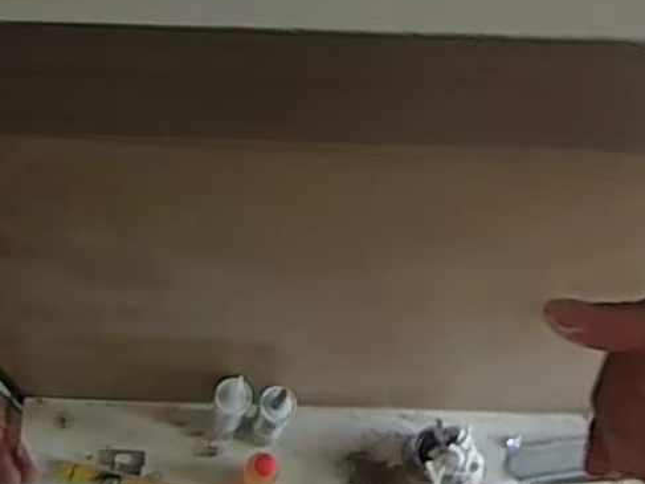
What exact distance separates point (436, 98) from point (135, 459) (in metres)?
0.769

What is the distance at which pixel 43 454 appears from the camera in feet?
4.064

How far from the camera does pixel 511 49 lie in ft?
2.334

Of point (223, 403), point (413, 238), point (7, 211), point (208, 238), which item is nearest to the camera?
point (7, 211)

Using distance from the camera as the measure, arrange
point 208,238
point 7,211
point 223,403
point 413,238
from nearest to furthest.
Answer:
1. point 7,211
2. point 208,238
3. point 413,238
4. point 223,403

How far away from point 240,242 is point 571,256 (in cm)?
27.9

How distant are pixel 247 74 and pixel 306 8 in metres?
0.076

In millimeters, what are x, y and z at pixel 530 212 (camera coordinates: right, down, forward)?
(173, -24, 739)

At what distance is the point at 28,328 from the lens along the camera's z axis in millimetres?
922

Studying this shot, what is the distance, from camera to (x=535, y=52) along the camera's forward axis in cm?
71.0

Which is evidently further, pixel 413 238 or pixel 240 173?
pixel 413 238

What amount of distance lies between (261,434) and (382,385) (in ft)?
0.700

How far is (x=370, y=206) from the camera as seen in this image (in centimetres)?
73.3

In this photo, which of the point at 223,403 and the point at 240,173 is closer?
the point at 240,173

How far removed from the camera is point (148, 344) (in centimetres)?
106.5

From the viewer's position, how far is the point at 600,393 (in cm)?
28.1

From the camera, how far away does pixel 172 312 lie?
82.6cm

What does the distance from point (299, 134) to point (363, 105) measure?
0.196 ft

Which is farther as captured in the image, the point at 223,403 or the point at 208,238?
the point at 223,403

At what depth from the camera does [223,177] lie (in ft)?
2.202

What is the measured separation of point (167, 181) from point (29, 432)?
0.762 m

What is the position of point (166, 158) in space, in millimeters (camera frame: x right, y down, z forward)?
(-122, -65, 633)

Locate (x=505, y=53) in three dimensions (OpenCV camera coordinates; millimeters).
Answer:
(147, -154, 712)
